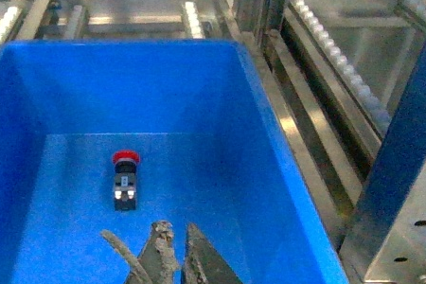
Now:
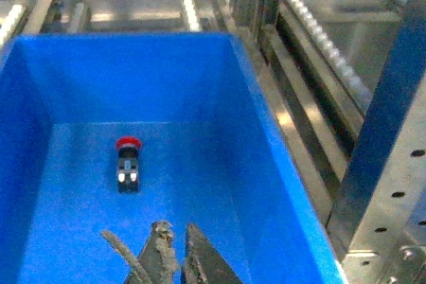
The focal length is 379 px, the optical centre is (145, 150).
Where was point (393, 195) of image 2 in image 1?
[416, 224]
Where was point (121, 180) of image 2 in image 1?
[118, 197]
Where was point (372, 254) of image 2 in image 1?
out of view
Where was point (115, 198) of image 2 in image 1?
[110, 216]
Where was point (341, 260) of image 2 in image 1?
out of view
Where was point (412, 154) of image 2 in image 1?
out of view
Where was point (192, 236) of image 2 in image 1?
on the gripper
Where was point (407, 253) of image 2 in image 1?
out of view
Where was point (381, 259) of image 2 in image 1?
out of view
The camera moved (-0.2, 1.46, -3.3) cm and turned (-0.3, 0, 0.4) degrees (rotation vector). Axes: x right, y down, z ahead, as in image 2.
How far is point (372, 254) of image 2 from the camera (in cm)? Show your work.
In image 1: out of view, so can't triangulate
Depth by eye ≈ 42.1 cm
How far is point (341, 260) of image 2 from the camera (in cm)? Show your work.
In image 1: out of view, so can't triangulate
Depth by eye ≈ 44.1 cm
